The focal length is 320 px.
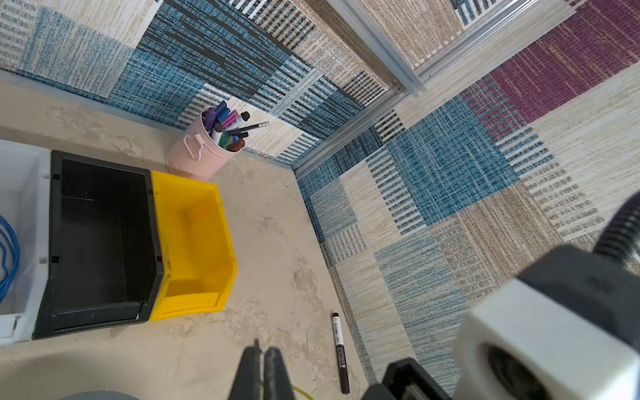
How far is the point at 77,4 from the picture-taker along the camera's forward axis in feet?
1.241

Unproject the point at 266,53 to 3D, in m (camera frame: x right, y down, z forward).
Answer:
(-0.106, -0.261, 0.588)

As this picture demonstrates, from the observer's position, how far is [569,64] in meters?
0.670

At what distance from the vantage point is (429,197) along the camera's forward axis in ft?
2.561

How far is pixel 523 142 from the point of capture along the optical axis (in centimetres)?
69.6

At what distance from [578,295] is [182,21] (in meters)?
0.548

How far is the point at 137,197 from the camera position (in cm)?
40.6

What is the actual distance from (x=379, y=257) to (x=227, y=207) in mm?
402

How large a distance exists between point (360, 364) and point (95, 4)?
800 mm

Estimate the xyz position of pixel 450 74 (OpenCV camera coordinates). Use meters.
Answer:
(0.287, -0.272, 0.783)

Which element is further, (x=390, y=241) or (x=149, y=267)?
(x=390, y=241)

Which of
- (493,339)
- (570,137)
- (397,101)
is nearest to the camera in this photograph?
(493,339)

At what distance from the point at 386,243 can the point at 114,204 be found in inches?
24.01

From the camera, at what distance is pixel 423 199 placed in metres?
0.789

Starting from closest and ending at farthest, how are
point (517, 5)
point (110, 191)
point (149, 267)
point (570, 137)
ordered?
point (149, 267)
point (110, 191)
point (570, 137)
point (517, 5)

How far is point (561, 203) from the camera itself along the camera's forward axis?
657 millimetres

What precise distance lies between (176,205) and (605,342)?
1.667 ft

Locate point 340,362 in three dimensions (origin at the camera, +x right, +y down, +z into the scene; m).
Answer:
(0.033, 0.310, 0.690)

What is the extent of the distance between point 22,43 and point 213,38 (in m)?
0.279

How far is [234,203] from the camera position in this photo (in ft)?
2.144

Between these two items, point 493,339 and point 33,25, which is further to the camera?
point 33,25

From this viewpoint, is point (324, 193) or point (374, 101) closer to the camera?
point (374, 101)

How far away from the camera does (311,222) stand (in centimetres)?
86.9
